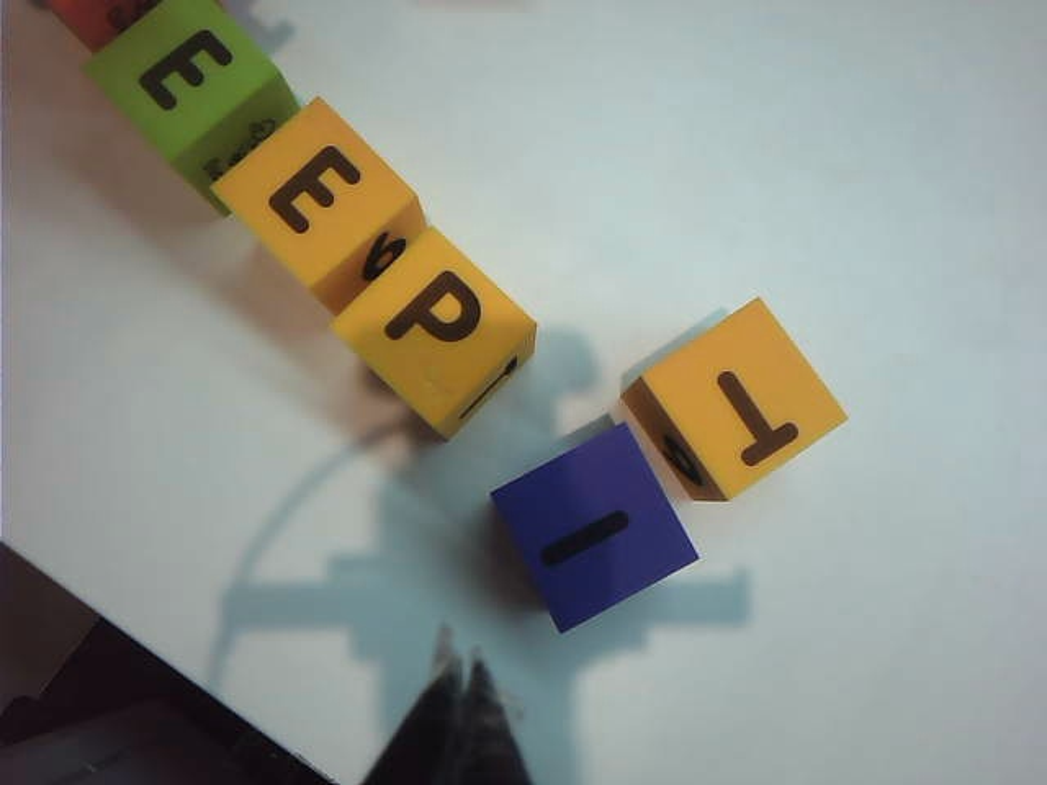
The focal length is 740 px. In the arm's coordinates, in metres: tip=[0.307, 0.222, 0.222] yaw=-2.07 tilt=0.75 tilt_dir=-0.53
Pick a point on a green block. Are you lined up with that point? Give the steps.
Green block: at (187, 74)
Where the gripper would land if it went straight down: (498, 585)
Gap right in the picture ≈ -0.113 m
Gap up in the picture ≈ 0.173 m
Picture right, in the arm's axes = (cos(yaw), sin(yaw)) = (cos(-2.07), sin(-2.07)) = (-0.479, -0.878)
Picture up, in the arm's axes = (-sin(yaw), cos(yaw)) = (0.878, -0.479)
Move = gap right * picture right + gap up * picture up = -0.113 * (-0.479, -0.878) + 0.173 * (0.878, -0.479) = (0.206, 0.016) m
Goal = tip + move = (0.307, 0.222) + (0.206, 0.016) = (0.513, 0.238) m
Length of the move = sqrt(0.206^2 + 0.016^2) = 0.207 m
Lined up (within 0.02 m)? 0.207 >= 0.02, so no
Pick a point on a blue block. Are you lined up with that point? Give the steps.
Blue block: at (597, 532)
Where the gripper would land if it went straight down: (498, 585)
Gap right in the picture ≈ 0.032 m
Gap up in the picture ≈ 0.021 m
Picture right, in the arm's axes = (cos(yaw), sin(yaw)) = (cos(-2.07), sin(-2.07)) = (-0.479, -0.878)
Picture up, in the arm's axes = (-sin(yaw), cos(yaw)) = (0.878, -0.479)
Move = gap right * picture right + gap up * picture up = 0.032 * (-0.479, -0.878) + 0.021 * (0.878, -0.479) = (0.003, -0.038) m
Goal = tip + move = (0.307, 0.222) + (0.003, -0.038) = (0.310, 0.184) m
Length of the move = sqrt(0.003^2 + (-0.038)^2) = 0.038 m
Lined up (within 0.02 m)? 0.038 >= 0.02, so no
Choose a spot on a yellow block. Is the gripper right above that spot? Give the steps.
Yellow block: at (736, 401)
Where the gripper would land if it went straight down: (498, 585)
Gap right in the picture ≈ 0.079 m
Gap up in the picture ≈ 0.065 m
Picture right, in the arm's axes = (cos(yaw), sin(yaw)) = (cos(-2.07), sin(-2.07)) = (-0.479, -0.878)
Picture up, in the arm's axes = (-sin(yaw), cos(yaw)) = (0.878, -0.479)
Move = gap right * picture right + gap up * picture up = 0.079 * (-0.479, -0.878) + 0.065 * (0.878, -0.479) = (0.019, -0.100) m
Goal = tip + move = (0.307, 0.222) + (0.019, -0.100) = (0.326, 0.122) m
Length of the move = sqrt(0.019^2 + (-0.100)^2) = 0.102 m
Lined up (within 0.02 m)? 0.102 >= 0.02, so no
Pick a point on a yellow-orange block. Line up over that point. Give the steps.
Yellow-orange block: at (434, 327)
Where the gripper would land if it went straight down: (498, 585)
Gap right in the picture ≈ -0.023 m
Gap up in the picture ≈ 0.086 m
Picture right, in the arm's axes = (cos(yaw), sin(yaw)) = (cos(-2.07), sin(-2.07)) = (-0.479, -0.878)
Picture up, in the arm's axes = (-sin(yaw), cos(yaw)) = (0.878, -0.479)
Move = gap right * picture right + gap up * picture up = -0.023 * (-0.479, -0.878) + 0.086 * (0.878, -0.479) = (0.087, -0.021) m
Goal = tip + move = (0.307, 0.222) + (0.087, -0.021) = (0.394, 0.201) m
Length of the move = sqrt(0.087^2 + (-0.021)^2) = 0.089 m
Lined up before the move (within 0.02 m)? 0.089 >= 0.02, so no
